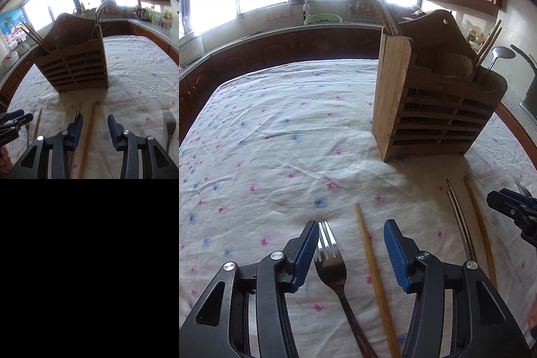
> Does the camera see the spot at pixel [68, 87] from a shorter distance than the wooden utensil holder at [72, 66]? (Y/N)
N
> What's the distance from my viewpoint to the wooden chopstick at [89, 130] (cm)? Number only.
14.5
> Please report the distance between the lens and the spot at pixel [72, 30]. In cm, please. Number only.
15.1
